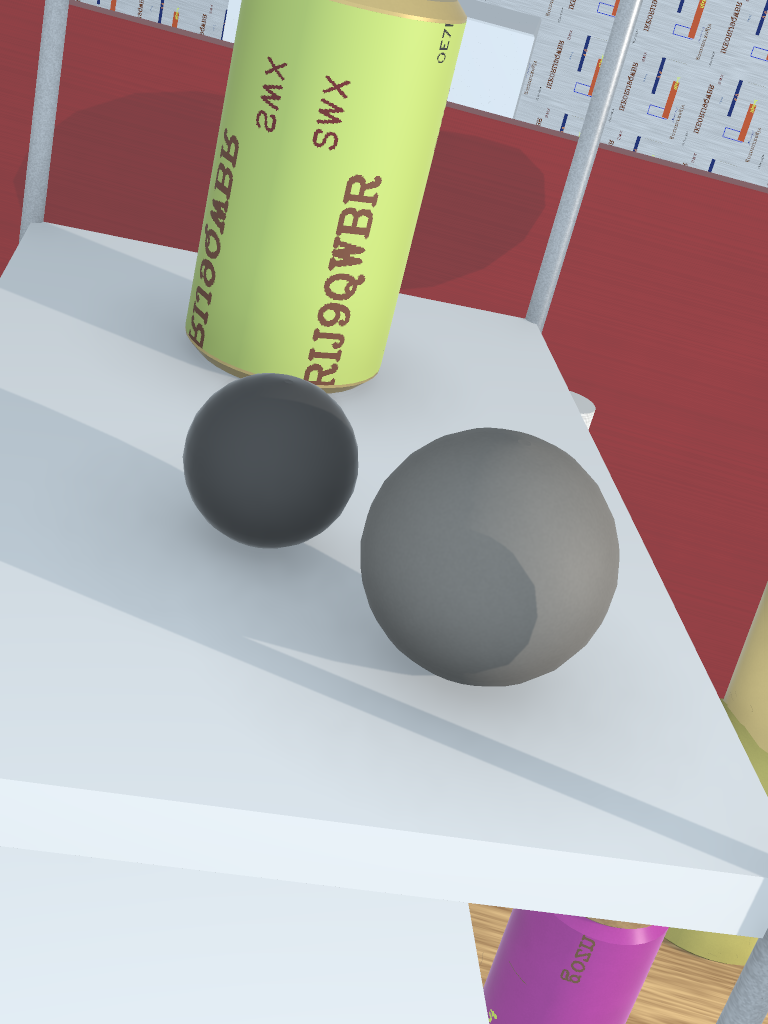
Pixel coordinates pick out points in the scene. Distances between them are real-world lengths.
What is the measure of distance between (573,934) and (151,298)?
0.333 m

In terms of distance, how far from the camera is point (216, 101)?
34.28 inches

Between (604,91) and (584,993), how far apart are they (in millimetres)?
388

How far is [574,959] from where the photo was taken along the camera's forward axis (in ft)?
1.944

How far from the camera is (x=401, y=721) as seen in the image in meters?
0.281

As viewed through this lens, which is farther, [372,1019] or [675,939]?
[675,939]

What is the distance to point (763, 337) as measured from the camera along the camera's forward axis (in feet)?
2.905

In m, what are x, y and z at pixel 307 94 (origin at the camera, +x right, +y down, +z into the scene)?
(-0.022, -0.118, 0.375)

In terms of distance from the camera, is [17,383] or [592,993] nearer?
[17,383]

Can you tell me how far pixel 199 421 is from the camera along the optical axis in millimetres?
315

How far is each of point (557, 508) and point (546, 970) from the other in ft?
1.294

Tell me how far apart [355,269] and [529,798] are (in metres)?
0.191

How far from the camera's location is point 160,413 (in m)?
0.385

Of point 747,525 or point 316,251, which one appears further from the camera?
point 747,525

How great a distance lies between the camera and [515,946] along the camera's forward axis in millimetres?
618

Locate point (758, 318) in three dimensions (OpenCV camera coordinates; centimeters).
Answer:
(24.8, -12.8, 88.0)

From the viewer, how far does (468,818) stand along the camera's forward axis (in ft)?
0.847
